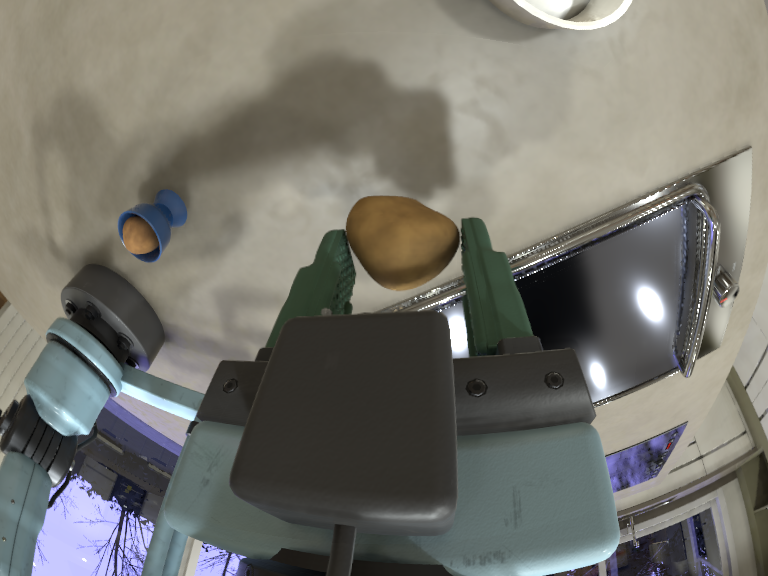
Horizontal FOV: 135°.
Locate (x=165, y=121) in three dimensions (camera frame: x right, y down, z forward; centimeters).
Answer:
(-16.4, -12.5, 18.4)

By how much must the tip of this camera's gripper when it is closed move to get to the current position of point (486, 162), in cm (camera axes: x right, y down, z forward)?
(5.6, -6.2, 3.8)

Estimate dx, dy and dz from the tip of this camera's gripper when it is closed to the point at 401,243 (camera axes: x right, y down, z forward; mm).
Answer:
(-4, 2, -32)

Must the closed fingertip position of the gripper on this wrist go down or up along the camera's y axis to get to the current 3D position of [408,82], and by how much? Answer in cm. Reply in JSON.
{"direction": "up", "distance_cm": 10.2}

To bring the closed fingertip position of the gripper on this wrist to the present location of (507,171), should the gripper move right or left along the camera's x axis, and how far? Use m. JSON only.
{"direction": "right", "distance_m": 0.072}

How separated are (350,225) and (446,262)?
45 mm

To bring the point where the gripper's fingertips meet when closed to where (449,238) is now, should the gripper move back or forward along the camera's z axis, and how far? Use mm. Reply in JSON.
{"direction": "back", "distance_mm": 24}

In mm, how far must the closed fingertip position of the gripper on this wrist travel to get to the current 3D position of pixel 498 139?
101

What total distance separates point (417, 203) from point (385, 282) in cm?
4.0

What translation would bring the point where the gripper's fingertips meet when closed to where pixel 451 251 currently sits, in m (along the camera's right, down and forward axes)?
(0.019, 0.004, -0.018)

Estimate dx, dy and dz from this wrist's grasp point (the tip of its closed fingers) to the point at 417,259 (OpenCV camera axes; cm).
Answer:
(0.3, 0.8, -2.8)

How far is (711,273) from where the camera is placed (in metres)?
0.182

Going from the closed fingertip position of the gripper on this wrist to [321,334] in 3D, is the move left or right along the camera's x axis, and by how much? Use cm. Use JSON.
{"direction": "left", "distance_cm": 2.1}

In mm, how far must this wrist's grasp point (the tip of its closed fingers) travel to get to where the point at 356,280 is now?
118

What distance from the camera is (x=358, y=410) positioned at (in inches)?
1.69

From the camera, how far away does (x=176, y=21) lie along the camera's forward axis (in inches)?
5.32

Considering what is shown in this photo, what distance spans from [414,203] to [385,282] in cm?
3.8

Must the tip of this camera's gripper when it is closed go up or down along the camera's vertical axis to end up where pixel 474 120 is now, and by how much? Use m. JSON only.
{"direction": "up", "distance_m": 0.084}

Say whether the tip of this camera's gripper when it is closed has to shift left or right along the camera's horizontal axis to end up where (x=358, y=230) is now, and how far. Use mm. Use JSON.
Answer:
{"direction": "left", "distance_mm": 21}

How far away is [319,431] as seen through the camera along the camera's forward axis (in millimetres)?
41
